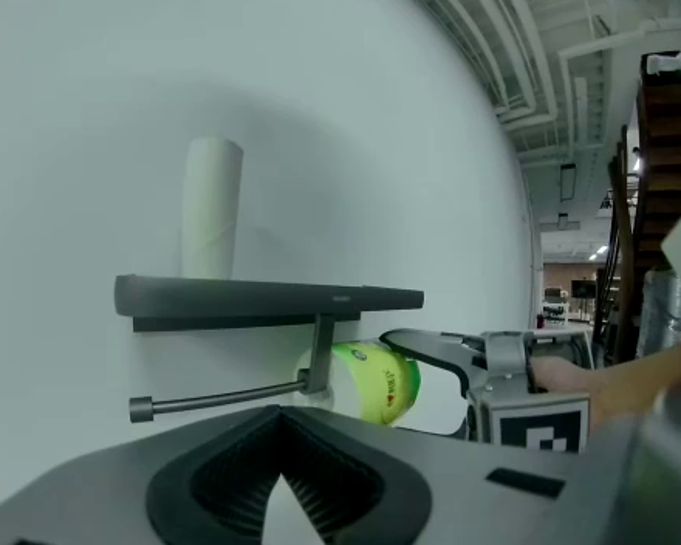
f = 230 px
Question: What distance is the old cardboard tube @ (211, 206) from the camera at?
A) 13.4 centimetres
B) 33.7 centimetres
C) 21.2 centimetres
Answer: A) 13.4 centimetres

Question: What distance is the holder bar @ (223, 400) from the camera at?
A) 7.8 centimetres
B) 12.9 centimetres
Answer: B) 12.9 centimetres

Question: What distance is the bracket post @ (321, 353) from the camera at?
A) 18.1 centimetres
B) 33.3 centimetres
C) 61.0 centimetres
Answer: A) 18.1 centimetres

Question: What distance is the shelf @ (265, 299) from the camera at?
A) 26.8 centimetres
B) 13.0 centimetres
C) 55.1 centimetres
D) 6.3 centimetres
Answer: B) 13.0 centimetres

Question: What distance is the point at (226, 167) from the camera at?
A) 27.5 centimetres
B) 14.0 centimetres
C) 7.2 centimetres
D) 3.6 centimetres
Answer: B) 14.0 centimetres

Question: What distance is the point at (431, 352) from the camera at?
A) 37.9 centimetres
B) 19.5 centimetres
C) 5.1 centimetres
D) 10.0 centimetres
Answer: B) 19.5 centimetres

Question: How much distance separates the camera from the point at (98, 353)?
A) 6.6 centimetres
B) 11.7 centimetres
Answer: B) 11.7 centimetres

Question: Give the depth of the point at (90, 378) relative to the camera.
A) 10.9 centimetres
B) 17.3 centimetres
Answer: A) 10.9 centimetres

